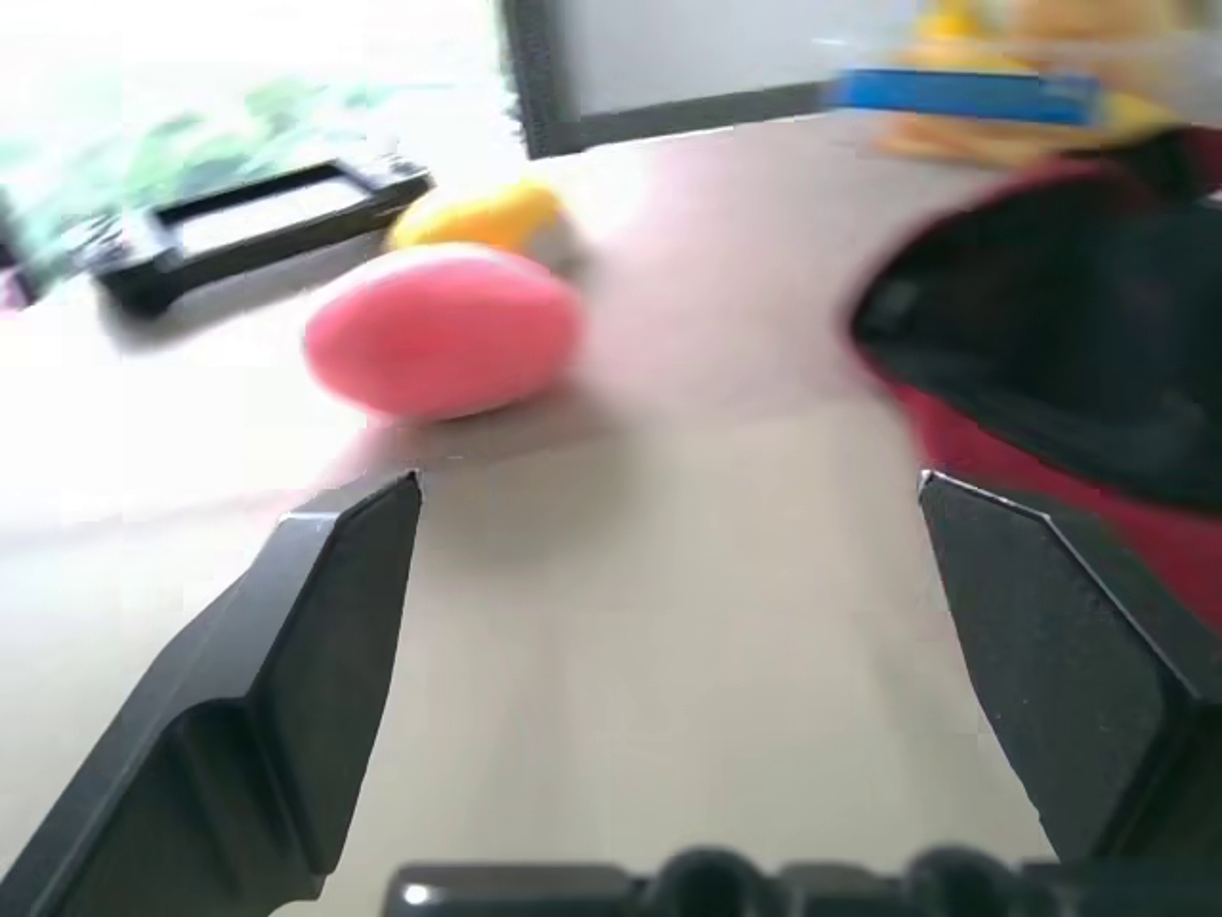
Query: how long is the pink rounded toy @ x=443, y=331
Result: 9.7 cm
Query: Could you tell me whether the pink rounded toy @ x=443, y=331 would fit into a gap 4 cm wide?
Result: Nope
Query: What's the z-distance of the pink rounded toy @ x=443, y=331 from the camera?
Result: 24.5 cm
